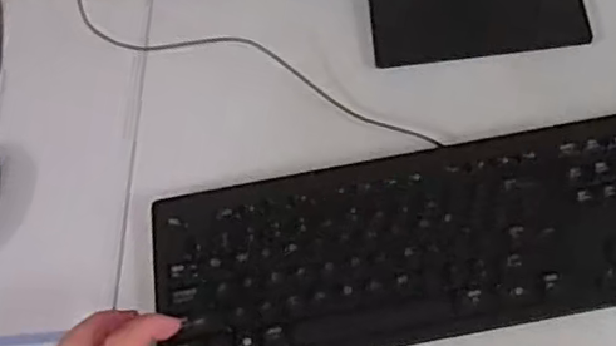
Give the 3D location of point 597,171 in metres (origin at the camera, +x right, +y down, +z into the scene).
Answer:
(0.199, -0.001, 0.518)

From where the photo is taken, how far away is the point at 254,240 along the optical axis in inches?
20.84

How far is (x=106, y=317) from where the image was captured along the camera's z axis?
45.9 centimetres

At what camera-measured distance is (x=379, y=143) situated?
0.57 metres

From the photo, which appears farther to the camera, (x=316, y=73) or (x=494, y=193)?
(x=316, y=73)

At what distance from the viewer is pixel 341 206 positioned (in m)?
0.53

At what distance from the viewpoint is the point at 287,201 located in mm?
544

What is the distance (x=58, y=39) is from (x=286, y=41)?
0.675 feet

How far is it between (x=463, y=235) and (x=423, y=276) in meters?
0.04

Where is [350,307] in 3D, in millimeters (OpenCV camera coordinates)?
(28, 88, 500)

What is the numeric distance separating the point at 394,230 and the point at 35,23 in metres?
0.39

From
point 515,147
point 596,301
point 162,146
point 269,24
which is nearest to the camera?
point 596,301

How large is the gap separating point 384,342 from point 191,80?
0.28 meters

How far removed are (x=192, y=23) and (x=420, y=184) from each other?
0.28 metres

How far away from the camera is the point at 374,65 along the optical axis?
62.4cm

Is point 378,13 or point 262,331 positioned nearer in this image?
point 262,331

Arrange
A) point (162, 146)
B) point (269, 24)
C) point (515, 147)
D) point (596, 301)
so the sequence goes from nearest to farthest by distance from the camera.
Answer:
point (596, 301)
point (515, 147)
point (162, 146)
point (269, 24)

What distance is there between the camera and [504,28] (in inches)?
24.70

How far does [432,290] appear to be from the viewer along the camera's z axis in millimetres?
498

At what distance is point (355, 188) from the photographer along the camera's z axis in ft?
1.77

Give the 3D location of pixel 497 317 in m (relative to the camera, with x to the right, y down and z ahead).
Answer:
(0.122, 0.094, 0.490)

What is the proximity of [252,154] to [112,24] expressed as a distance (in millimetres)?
193
